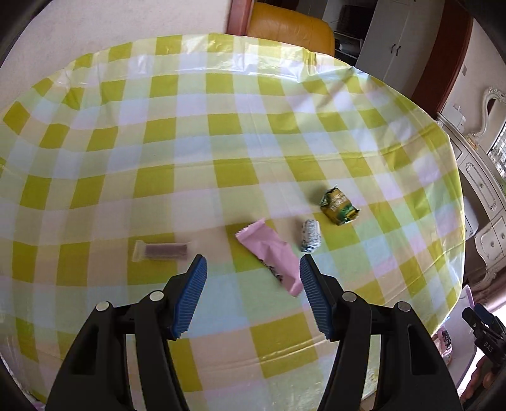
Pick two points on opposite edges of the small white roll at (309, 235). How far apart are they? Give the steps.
True size ~ 2.2 cm
Endpoints: (301, 235), (321, 236)
Size in pixels = sqrt((321 - 301)**2 + (236 - 235)**2) = 20 px
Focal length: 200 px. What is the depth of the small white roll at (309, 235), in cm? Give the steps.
Distance = focal length * true size / size in pixels = 200 * 2.2 / 20 = 22.0 cm
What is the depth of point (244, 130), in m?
0.317
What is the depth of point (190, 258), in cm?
18.7
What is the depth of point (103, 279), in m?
0.150
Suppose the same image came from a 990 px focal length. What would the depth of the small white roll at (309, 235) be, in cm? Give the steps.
Distance = focal length * true size / size in pixels = 990 * 2.2 / 20 = 108.9 cm
